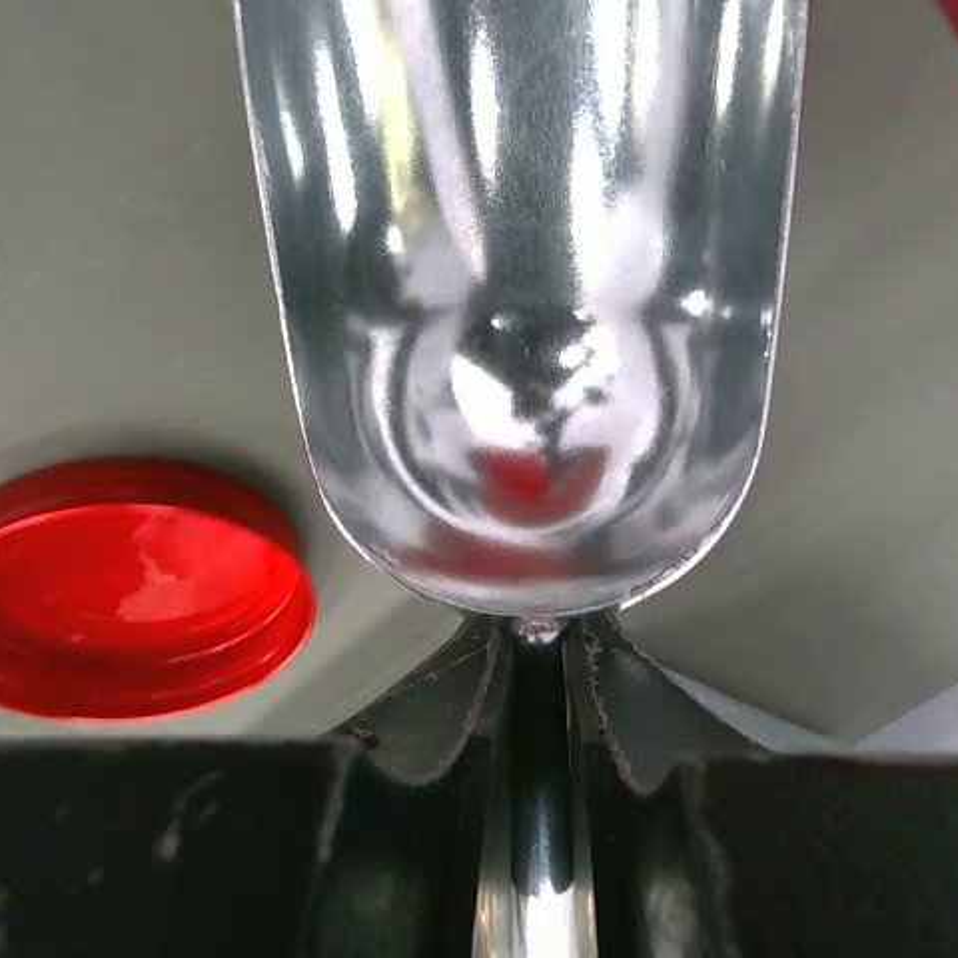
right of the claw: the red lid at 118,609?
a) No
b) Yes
a

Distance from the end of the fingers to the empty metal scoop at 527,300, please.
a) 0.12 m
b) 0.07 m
b

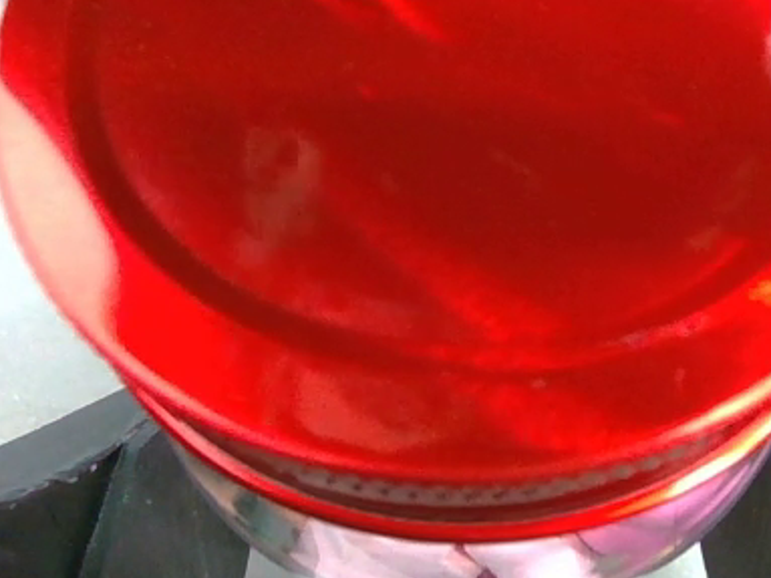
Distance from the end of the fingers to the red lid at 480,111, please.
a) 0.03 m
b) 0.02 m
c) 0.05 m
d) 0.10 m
d

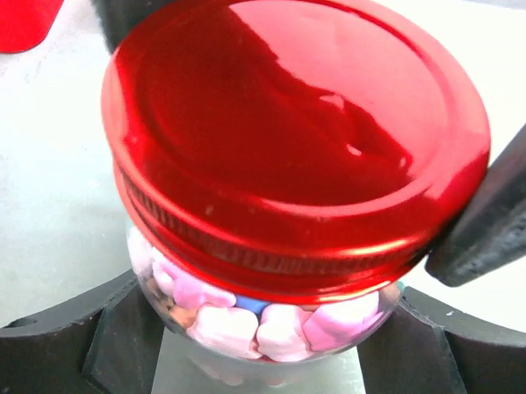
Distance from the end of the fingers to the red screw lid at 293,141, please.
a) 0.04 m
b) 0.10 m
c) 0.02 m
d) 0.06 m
b

